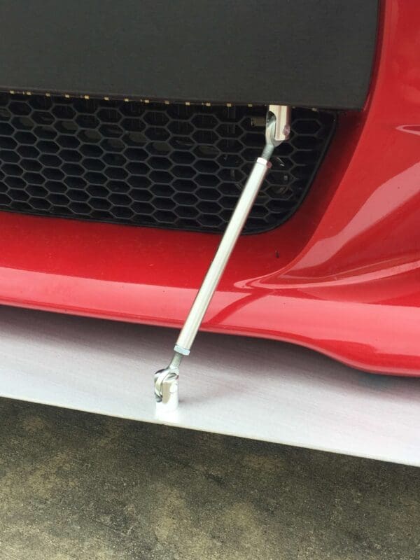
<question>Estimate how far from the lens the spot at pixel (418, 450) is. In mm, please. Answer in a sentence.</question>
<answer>Along the camera's viewing axis, the spot at pixel (418, 450) is 659 mm out.</answer>
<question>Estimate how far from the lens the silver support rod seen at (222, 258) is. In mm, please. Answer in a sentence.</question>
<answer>Along the camera's viewing axis, the silver support rod seen at (222, 258) is 682 mm out.</answer>
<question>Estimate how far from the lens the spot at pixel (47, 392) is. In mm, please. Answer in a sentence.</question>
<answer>Along the camera's viewing axis, the spot at pixel (47, 392) is 738 mm out.</answer>
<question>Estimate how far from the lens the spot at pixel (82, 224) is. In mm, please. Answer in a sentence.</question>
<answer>Along the camera's viewing axis, the spot at pixel (82, 224) is 873 mm out.</answer>
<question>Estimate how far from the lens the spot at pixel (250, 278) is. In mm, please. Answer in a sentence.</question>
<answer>Along the camera's viewing axis, the spot at pixel (250, 278) is 764 mm out.</answer>
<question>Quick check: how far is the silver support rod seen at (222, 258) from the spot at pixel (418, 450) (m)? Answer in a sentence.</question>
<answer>A string stretched from the silver support rod seen at (222, 258) to the spot at pixel (418, 450) would measure 0.214 m.</answer>
